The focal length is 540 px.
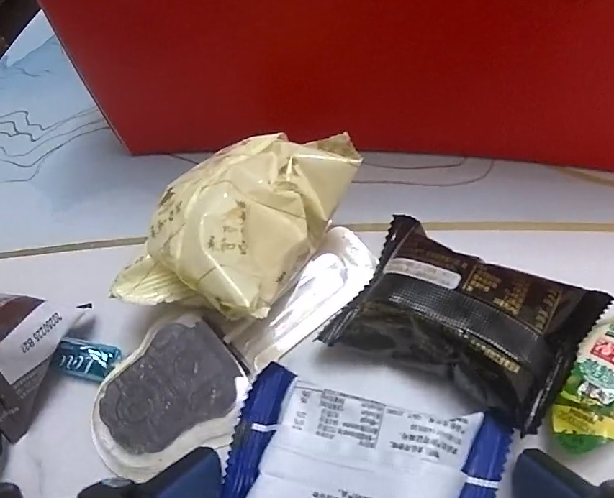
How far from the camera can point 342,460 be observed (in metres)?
0.142

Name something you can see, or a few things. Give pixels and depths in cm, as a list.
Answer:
- open red cardboard box (440, 50): 16.8 cm
- white-and-blue wrapper (360, 492): 13.6 cm

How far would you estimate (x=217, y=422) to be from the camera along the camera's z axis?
0.167 metres

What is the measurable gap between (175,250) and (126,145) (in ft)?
0.375

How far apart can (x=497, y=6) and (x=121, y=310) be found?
0.175m

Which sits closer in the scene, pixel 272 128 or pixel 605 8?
pixel 605 8

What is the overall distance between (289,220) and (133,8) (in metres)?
0.099

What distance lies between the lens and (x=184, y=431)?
165 millimetres

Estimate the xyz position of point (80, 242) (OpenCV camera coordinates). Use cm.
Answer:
(-10.4, -0.6, 23.2)

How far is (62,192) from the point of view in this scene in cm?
25.5

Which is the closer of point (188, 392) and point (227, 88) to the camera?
point (188, 392)

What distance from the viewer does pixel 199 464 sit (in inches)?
4.76

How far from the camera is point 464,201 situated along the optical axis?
20.3 centimetres

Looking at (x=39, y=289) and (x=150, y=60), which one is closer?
(x=150, y=60)

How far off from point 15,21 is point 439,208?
257.2 cm

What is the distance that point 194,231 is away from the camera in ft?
0.504

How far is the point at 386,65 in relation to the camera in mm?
180

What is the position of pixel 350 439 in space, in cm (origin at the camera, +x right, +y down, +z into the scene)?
(1.2, 5.4, 14.5)
